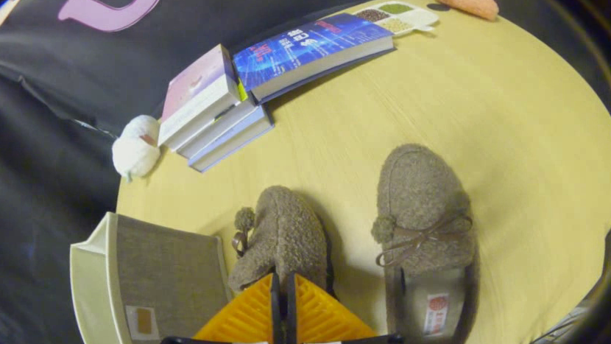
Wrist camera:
What depth does the camera see the spot at pixel (485,180) at? In centimeters, please. Digits only.
21
how far between the spot at pixel (327,230) and the spot at pixel (260,125)
In centimeters, please. Digits only.
21
Camera-to-spot at pixel (389,145) range? In centimeters, please. Digits only.
28
Out of the spot at pixel (465,141) and the spot at pixel (154,185), which one is the farther away?
spot at pixel (154,185)
